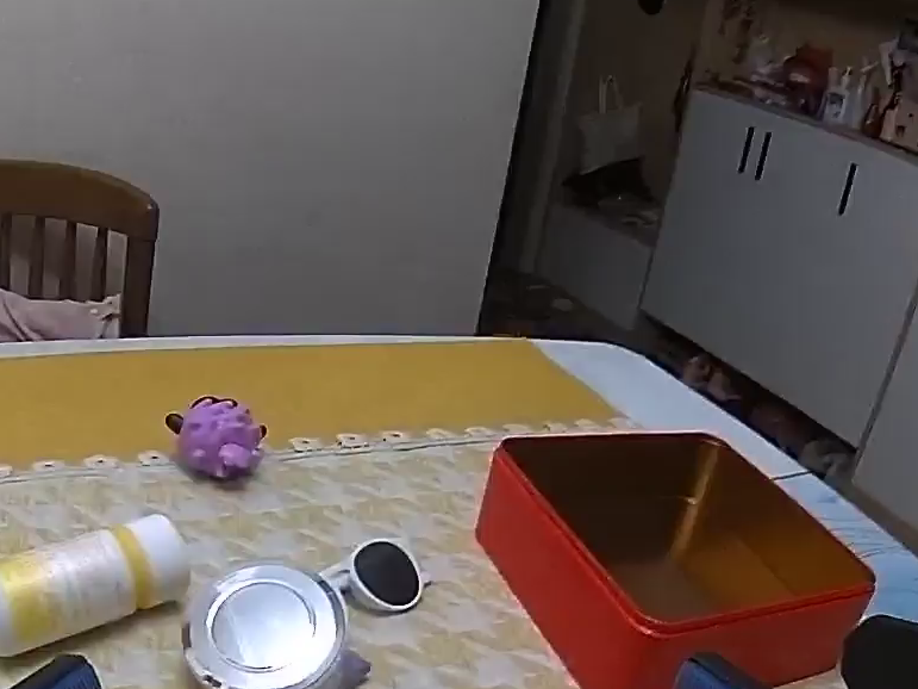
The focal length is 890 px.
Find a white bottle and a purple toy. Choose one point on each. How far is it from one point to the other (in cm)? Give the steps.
White bottle: at (80, 583), depth ≈ 39.9 cm
Purple toy: at (220, 438), depth ≈ 54.4 cm
Difference across the image ≈ 8.1 cm
Depth difference = 54.4 - 39.9 = 14.5 cm
Distance = √(difference across the image² + depth difference²) = √(8.1² + 14.5²) = 16.6 cm
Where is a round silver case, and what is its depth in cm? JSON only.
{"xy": [264, 637], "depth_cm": 39.5}
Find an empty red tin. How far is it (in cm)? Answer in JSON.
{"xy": [673, 575], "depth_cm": 56.2}
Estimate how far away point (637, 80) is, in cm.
313.5
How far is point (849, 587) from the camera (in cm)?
48.2
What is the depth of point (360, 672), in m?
0.423
